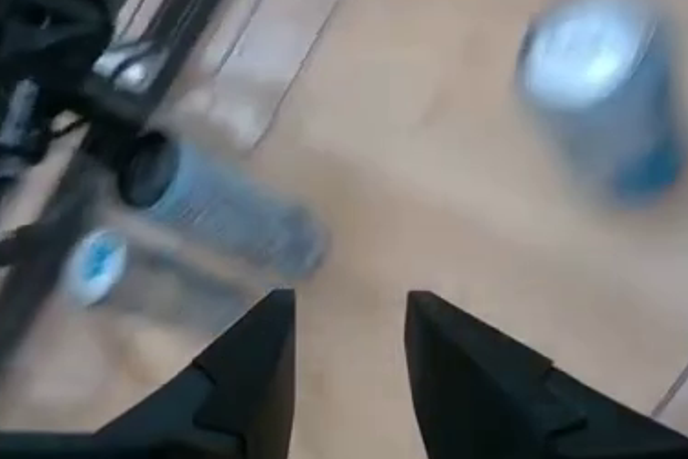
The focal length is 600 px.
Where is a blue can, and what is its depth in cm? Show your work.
Pixel: (593, 81)
Edge pixels: (528, 105), (671, 87)
Span in pixels = √((671 − 528)² + (105 − 87)²) = 144 px
True span ≈ 6.0 cm
Depth = focal length × true span / span in pixels = 600 × 6.0 / 144 = 25.0 cm
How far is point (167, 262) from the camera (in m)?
0.411
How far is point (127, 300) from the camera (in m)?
0.379
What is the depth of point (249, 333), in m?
0.085
